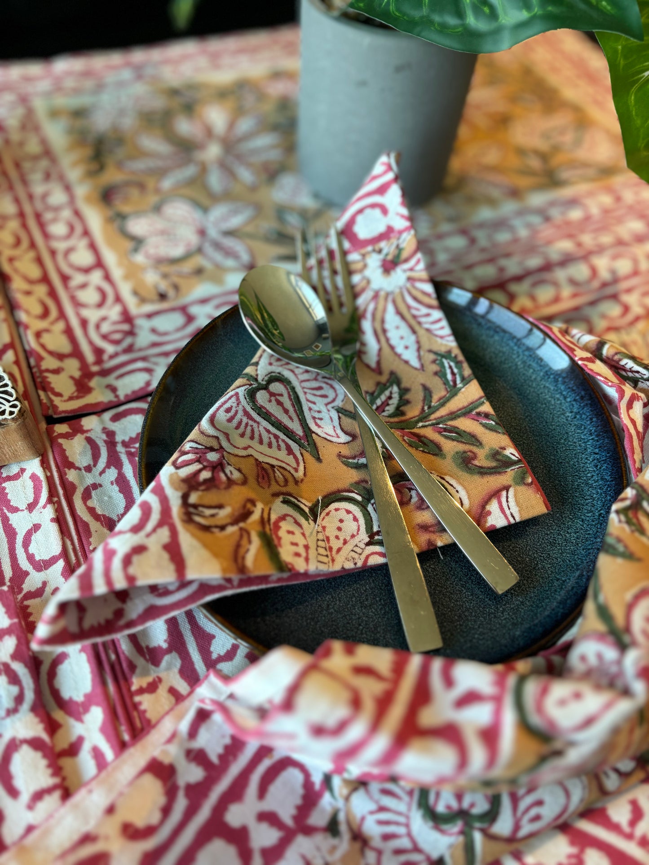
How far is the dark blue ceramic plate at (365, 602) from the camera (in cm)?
28.6
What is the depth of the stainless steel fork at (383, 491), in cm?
26.2
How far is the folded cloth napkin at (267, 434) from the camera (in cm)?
28.6
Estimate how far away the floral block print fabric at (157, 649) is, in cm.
27.5
